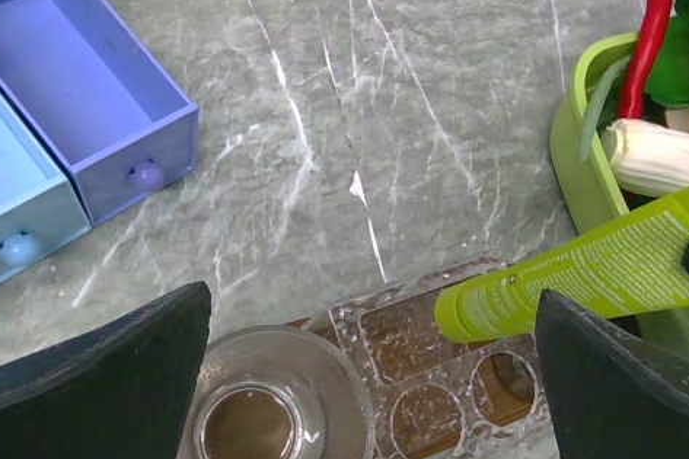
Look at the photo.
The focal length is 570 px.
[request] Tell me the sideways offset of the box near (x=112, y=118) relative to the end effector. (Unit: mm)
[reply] left: 181 millimeters
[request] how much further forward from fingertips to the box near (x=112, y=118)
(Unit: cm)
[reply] 21.0 centimeters
